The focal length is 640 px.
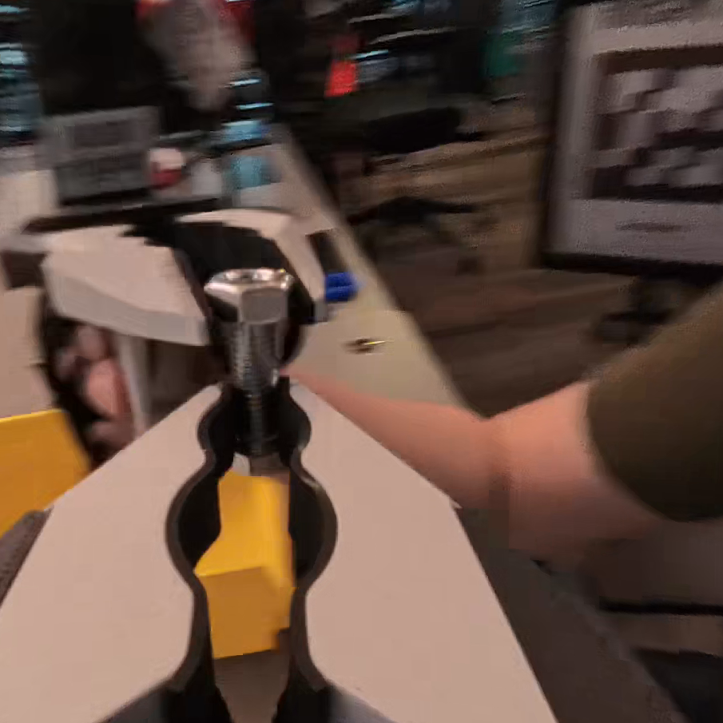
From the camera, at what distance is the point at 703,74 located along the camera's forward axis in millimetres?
714

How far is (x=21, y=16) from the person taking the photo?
0.698 feet

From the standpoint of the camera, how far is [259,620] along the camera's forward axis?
395 mm

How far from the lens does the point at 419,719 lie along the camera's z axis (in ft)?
0.209

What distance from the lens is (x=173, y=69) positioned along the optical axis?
2778mm

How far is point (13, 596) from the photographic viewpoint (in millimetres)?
72

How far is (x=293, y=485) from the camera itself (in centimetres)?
10.3

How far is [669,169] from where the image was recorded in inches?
30.43

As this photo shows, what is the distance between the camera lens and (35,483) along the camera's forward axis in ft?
1.735
